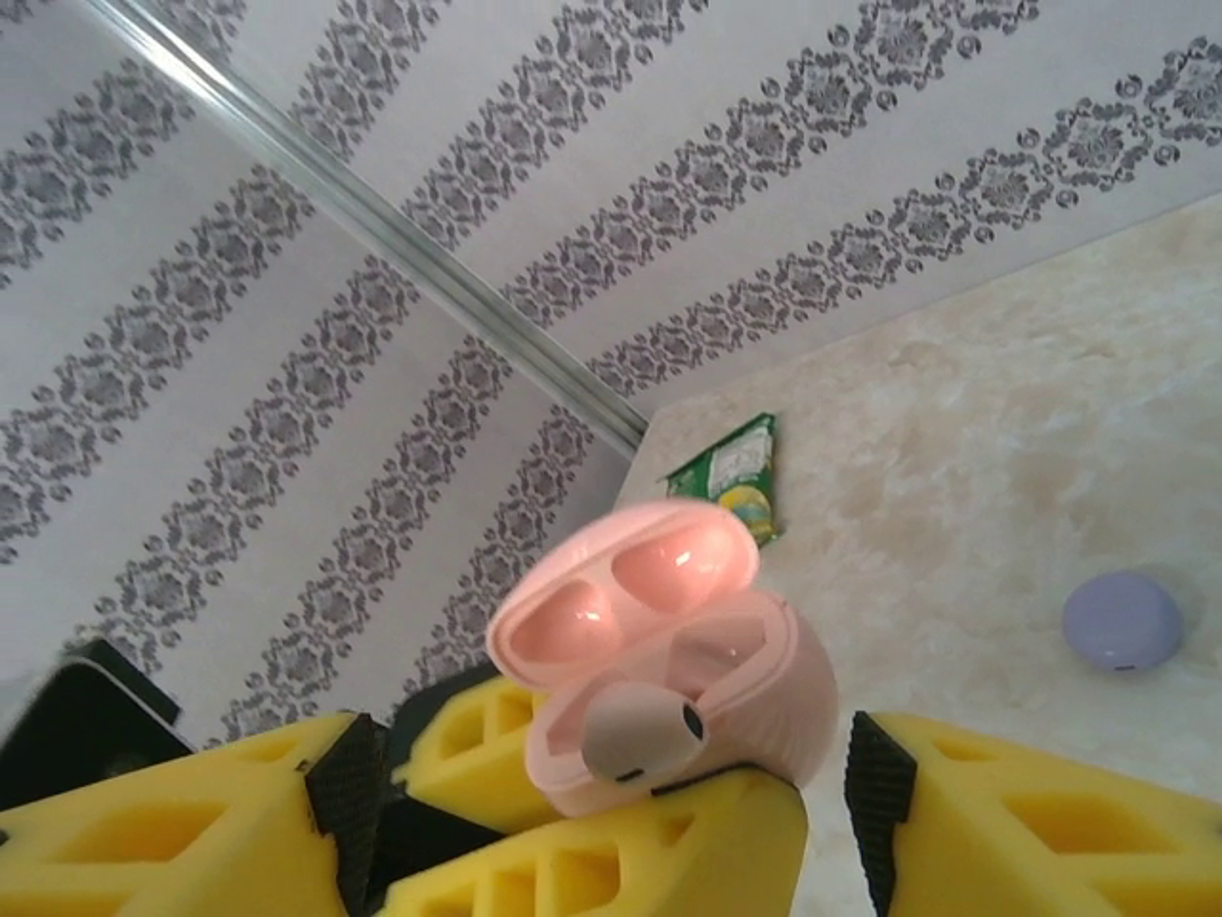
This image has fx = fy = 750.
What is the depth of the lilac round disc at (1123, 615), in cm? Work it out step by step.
Physical size ~ 4.9 cm
Edge pixels: (1119, 569), (1128, 670)
Apparent size = sqrt((1128 - 1119)**2 + (670 - 569)**2) = 101 px
Depth = focal length * physical size / apparent size = 750 * 4.9 / 101 = 36.4 cm
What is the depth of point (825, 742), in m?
0.112
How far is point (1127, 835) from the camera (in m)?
0.065
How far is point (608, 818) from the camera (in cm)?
11.1
